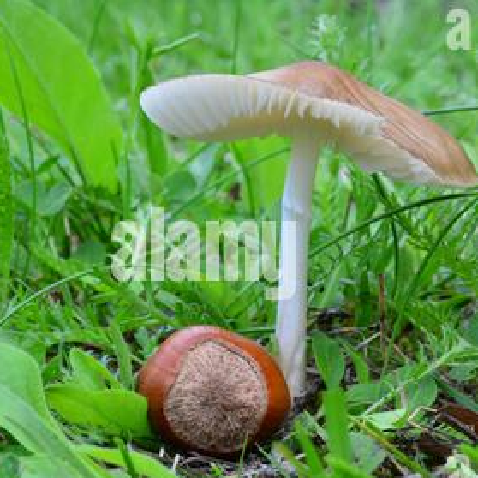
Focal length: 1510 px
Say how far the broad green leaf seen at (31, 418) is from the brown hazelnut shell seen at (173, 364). It comes to 2.3 cm.
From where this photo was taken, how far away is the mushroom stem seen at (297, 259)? Its depth is about 21.3 cm.
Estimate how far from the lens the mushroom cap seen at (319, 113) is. Maybe 19.3 cm.
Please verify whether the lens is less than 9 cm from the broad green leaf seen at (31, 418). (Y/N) N
